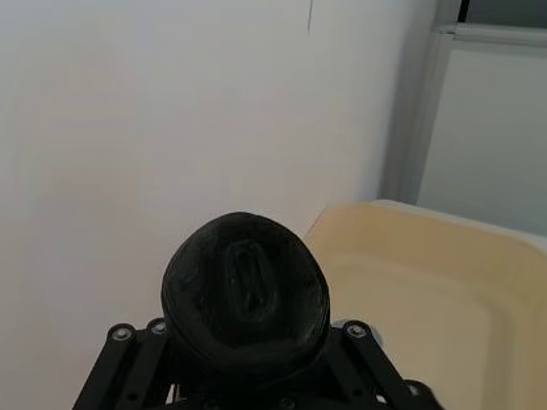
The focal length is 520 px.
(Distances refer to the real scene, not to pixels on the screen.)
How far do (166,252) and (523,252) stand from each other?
0.453 metres

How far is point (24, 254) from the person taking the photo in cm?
19.9

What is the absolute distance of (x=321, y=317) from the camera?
4.68 inches

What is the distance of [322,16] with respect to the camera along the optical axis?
0.478 m

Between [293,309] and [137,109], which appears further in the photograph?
[137,109]

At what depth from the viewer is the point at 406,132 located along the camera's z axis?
3.369 ft

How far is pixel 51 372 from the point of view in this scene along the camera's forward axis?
22.6 cm

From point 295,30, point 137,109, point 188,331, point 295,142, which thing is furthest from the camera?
point 295,142

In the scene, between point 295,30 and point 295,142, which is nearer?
point 295,30

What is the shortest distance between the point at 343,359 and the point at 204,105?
216mm

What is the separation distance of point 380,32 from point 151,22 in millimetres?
483

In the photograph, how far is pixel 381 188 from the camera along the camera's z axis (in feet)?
3.300

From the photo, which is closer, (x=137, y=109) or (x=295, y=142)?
(x=137, y=109)

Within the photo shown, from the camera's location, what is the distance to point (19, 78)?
18.3cm

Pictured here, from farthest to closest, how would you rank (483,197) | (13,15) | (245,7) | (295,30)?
(483,197)
(295,30)
(245,7)
(13,15)

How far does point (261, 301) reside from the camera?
116mm

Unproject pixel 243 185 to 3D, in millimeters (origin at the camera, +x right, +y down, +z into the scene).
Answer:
(-24, -14, 403)

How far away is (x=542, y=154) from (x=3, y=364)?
0.979 metres

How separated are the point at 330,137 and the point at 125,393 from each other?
1.597 ft

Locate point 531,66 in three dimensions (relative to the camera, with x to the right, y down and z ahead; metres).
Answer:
(0.431, -0.231, 0.929)

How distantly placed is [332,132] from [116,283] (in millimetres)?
371

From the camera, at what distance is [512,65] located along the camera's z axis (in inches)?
36.96

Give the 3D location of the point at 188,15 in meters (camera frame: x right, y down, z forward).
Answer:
(-0.046, -0.102, 0.281)
